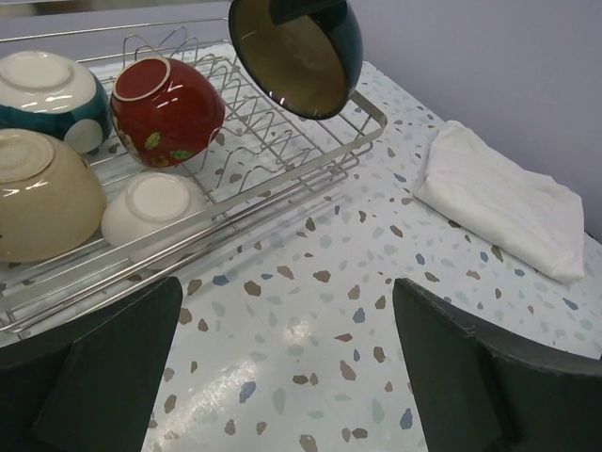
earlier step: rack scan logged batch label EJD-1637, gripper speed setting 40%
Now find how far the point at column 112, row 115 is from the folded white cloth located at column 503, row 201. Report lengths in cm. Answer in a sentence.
The 3D distance between the folded white cloth located at column 503, row 201 and the point at column 112, row 115 comes to 50.8 centimeters.
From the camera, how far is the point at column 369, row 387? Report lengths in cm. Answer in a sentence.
In this image, the depth of the point at column 369, row 387 is roughly 33.7 centimeters.
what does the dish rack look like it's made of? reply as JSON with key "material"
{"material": "metal wire"}
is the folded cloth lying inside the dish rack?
No, it's on the speckled surface
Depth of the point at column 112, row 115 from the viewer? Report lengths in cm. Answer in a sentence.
The point at column 112, row 115 sits 35.1 centimeters from the camera.
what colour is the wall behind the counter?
Greyish purple
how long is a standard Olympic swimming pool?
50 metres
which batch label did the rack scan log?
The rack scan logged batch label EJD-1637.
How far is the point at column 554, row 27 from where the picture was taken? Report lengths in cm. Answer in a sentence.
The point at column 554, row 27 is at a depth of 54.0 centimeters.
